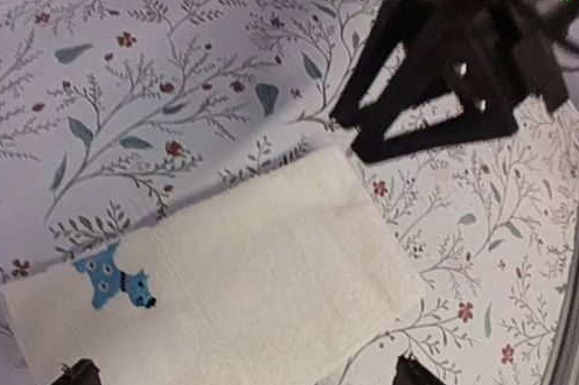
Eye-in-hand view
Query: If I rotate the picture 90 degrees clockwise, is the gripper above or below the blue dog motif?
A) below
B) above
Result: A
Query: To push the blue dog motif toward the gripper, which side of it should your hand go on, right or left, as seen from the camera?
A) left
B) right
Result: A
